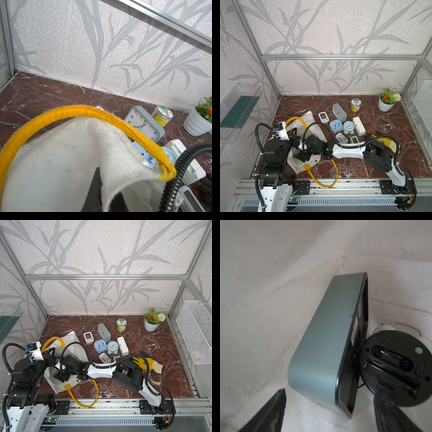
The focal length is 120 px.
I need to point straight at the teal boxy alarm clock at [324, 337]. How much left/right, how much up/down?
=> 0.5cm to the left, 3.0cm up
